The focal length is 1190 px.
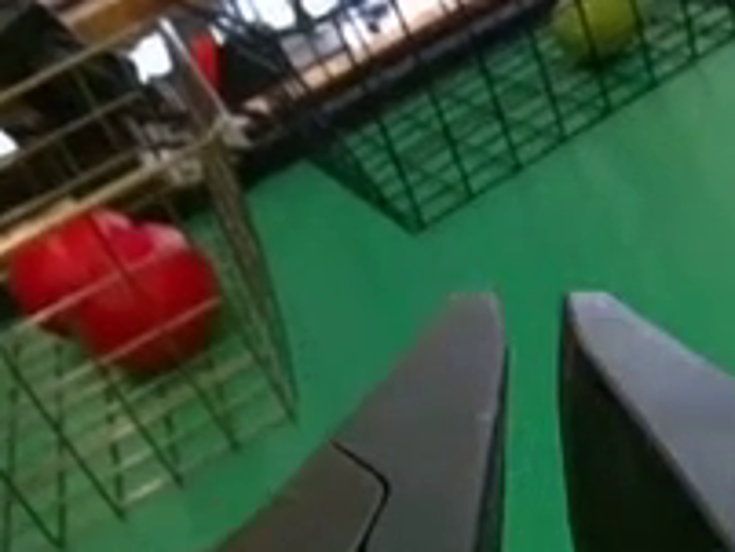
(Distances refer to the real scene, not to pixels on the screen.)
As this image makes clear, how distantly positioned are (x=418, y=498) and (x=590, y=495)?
28 millimetres

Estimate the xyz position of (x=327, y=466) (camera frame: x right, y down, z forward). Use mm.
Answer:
(-2, 11, 72)

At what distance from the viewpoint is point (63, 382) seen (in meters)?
0.61

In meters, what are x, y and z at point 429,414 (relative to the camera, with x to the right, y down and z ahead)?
(0.004, 0.009, 0.080)

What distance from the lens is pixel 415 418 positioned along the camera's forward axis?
80 mm

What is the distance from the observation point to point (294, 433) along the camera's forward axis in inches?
19.31

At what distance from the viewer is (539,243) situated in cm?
52.7

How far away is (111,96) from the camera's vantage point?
0.73m

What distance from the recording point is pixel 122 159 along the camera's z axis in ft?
2.39

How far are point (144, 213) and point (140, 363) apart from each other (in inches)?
6.89

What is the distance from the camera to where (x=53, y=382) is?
62.0 cm

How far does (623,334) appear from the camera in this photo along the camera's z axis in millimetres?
94

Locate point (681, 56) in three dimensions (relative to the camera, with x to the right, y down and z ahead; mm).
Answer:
(172, -120, 628)

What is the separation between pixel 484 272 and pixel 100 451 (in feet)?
0.62

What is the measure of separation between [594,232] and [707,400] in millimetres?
441

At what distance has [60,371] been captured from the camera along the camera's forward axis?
0.63 meters

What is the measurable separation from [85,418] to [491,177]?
230mm

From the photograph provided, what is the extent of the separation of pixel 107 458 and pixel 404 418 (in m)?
0.48
